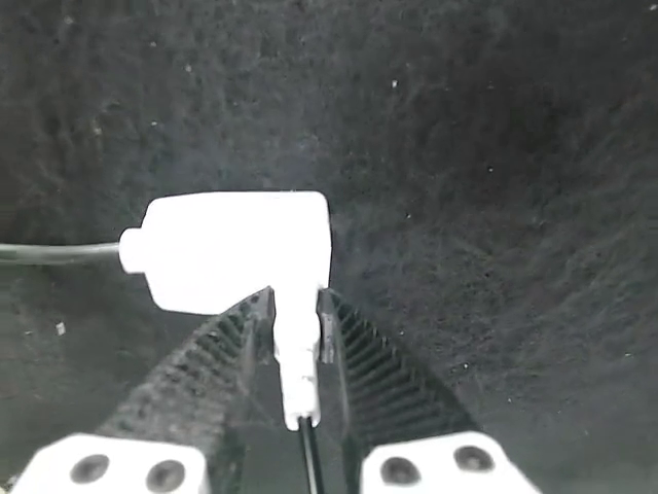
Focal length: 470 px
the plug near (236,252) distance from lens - 13.2 cm.
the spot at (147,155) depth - 12.2 cm.
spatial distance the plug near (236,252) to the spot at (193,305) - 2.4 cm.
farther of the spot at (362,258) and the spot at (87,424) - The spot at (87,424).
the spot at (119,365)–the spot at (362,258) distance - 10.4 cm.
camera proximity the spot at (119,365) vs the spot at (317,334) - The spot at (317,334).
